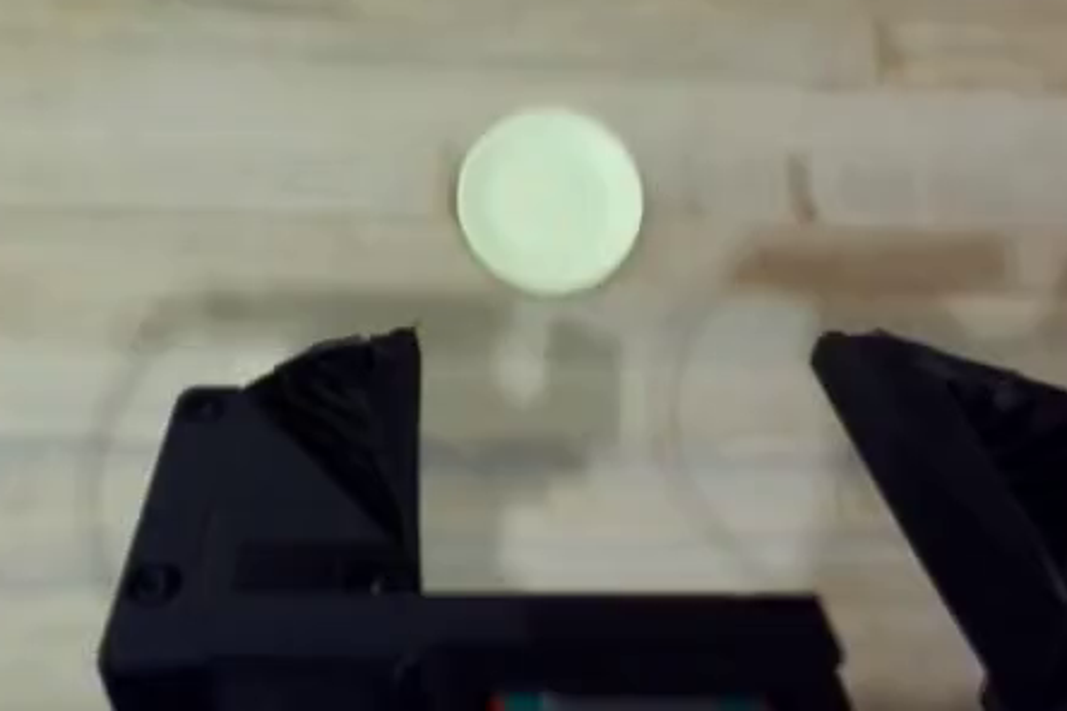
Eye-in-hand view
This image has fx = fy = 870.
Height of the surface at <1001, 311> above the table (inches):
0.0
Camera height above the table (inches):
20.9
